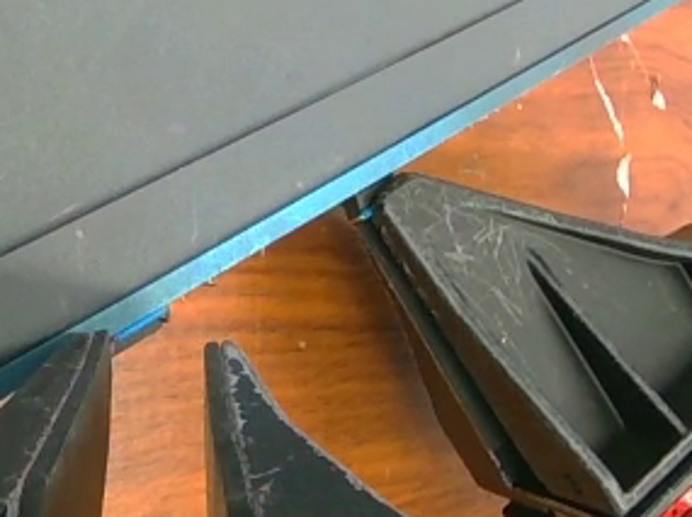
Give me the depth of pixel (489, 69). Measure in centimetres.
21.0 centimeters
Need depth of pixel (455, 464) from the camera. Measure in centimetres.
28.6 centimeters
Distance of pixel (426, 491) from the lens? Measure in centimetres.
27.8 centimeters
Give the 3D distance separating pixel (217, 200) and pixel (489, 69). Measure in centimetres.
7.9 centimeters
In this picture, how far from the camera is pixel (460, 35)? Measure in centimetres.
20.2 centimeters
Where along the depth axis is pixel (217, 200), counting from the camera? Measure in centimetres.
16.0 centimeters
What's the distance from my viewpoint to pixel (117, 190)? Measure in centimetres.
14.6 centimeters
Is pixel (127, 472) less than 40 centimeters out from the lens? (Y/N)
Y
